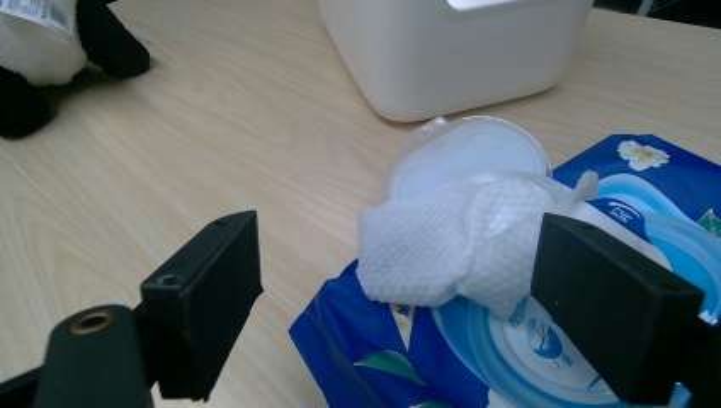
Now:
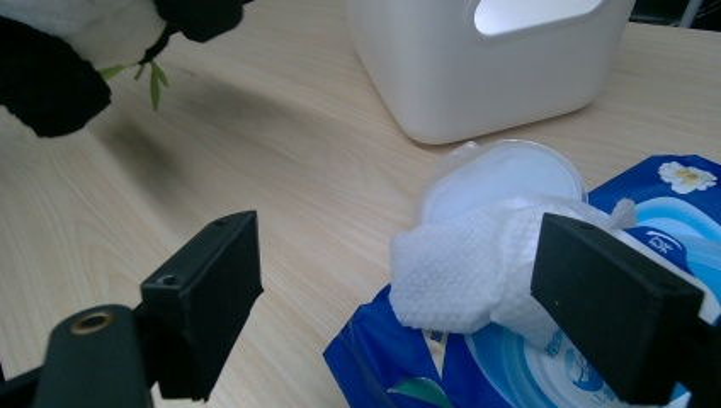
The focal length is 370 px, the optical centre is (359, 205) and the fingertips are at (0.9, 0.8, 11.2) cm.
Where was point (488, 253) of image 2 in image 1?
[456, 226]
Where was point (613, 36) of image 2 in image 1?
[578, 18]
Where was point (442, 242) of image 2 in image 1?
[410, 217]
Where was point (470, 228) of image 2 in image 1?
[438, 203]
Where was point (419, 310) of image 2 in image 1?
[386, 284]
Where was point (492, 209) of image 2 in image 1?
[460, 185]
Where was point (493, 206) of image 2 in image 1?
[462, 181]
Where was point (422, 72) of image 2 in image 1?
[392, 46]
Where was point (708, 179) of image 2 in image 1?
[661, 157]
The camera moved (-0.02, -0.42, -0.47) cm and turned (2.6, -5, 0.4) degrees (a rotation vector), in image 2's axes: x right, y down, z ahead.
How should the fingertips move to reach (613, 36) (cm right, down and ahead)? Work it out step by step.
In image 1: (578, 18)
Lens distortion: small
Corrected for the turn = (578, 18) rotated by (-2.6, 5, -0.4) degrees = (617, 27)
Shift in y = 27 − 36 = -9 px, too small to triangulate
Depth ≈ 24.5 cm
Right of the camera ≈ 17.0 cm
Down from the camera ≈ -11.3 cm
Offset = (right, down, depth) − fingertips = (17.0, -11.3, 24.5) − (0.9, 0.8, 11.2) = (16.1, -12.1, 13.3) cm
Between the fingers? no
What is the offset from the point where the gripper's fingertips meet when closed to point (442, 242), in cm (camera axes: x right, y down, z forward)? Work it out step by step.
In image 1: (410, 217)
Lens distortion: small
Corrected for the turn = (410, 217) rotated by (-2.6, 5, -0.4) degrees = (444, 234)
Shift in y = 234 − 242 = -8 px, too small to triangulate
Depth ≈ 16.7 cm
Right of the camera = (x − centre x) × depth / focal length = (442 − 359) × 16.7 / 370 = 3.7 cm
Down from the camera = (y − centre y) × depth / focal length = (242 − 205) × 16.7 / 370 = 1.7 cm
Offset = (right, down, depth) − fingertips = (3.7, 1.7, 16.7) − (0.9, 0.8, 11.2) = (2.8, 0.9, 5.5) cm
Between the fingers? no
